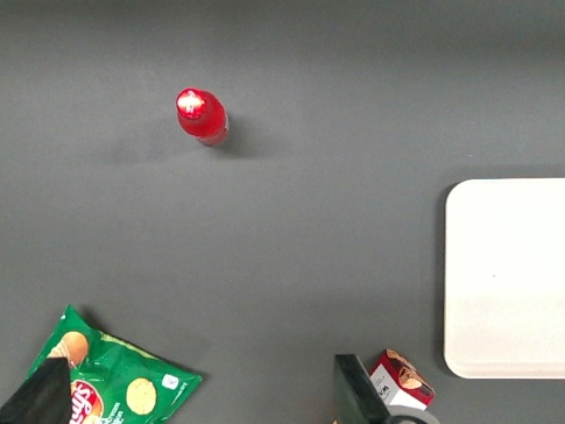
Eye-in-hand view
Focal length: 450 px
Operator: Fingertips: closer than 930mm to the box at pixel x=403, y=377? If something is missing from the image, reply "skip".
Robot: Yep.
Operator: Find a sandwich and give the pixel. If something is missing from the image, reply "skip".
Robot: skip
